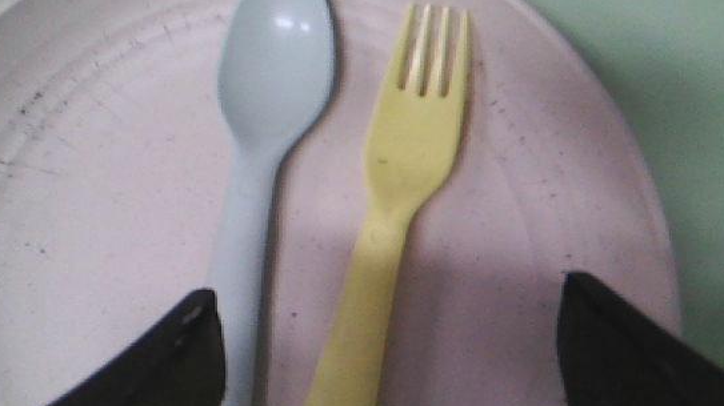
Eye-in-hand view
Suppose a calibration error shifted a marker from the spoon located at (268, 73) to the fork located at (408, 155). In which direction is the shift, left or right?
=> right
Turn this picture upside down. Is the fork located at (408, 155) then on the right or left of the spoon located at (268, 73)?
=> left
